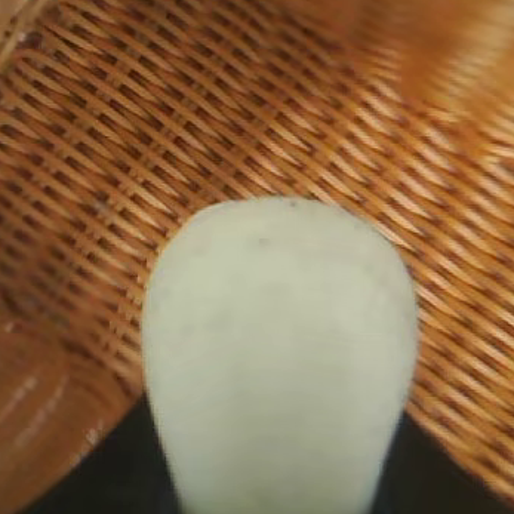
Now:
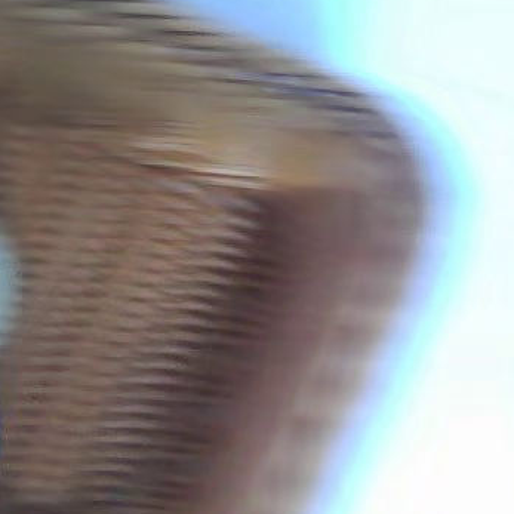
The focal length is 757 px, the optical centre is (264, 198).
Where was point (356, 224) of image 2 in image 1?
out of view
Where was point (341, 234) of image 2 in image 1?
out of view
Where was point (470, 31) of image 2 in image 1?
out of view
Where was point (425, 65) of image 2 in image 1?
out of view
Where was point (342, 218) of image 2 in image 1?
out of view
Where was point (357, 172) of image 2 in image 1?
out of view
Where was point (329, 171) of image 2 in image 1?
out of view
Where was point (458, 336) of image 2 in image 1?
out of view
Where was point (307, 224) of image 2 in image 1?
out of view
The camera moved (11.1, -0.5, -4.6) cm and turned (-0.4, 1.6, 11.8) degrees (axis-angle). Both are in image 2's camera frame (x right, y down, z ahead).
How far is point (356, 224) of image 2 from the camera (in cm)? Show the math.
Match in image 1: out of view, so can't triangulate
Estimated depth ~ 23.9 cm
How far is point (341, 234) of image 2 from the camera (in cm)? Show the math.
Match in image 1: out of view, so can't triangulate
Estimated depth ~ 23.9 cm
